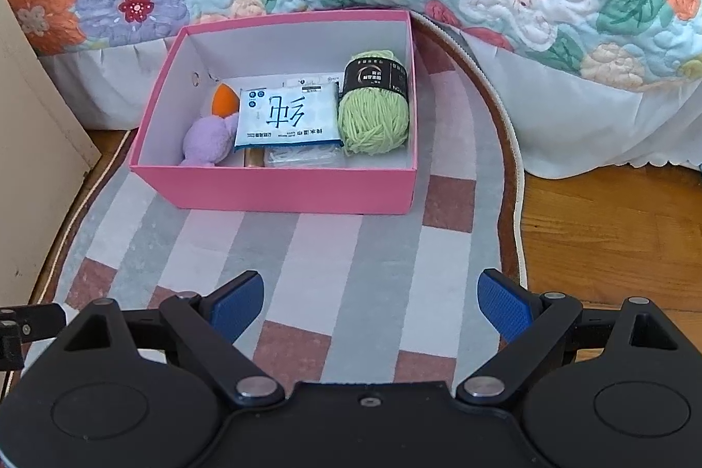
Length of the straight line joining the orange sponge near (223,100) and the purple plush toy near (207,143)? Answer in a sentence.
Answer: The real-world distance between the orange sponge and the purple plush toy is approximately 62 millimetres.
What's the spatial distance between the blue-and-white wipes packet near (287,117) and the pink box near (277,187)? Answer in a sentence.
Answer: The real-world distance between the blue-and-white wipes packet and the pink box is approximately 91 millimetres.
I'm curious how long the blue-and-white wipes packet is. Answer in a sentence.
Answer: In the real world, the longest dimension of the blue-and-white wipes packet is about 106 millimetres.
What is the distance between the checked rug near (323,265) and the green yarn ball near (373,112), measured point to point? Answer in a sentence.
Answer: A straight line from the checked rug to the green yarn ball would be 161 millimetres long.
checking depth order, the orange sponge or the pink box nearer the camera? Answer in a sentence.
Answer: Of the orange sponge and the pink box, the shallower in depth is the pink box.
